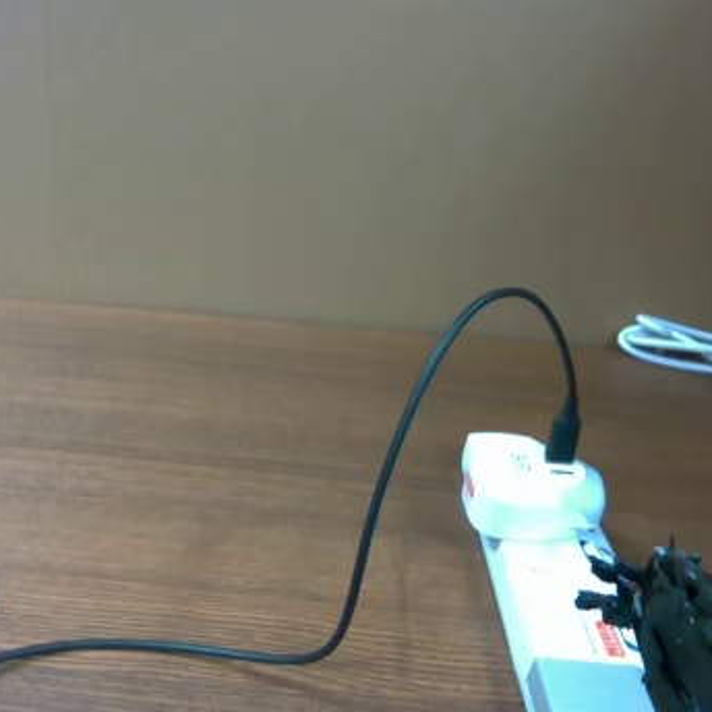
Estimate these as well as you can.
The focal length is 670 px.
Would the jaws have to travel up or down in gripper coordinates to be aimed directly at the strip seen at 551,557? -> Down.
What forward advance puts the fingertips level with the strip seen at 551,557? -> 18.9 centimetres.
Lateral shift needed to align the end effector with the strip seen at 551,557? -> Right: 11.8 centimetres.
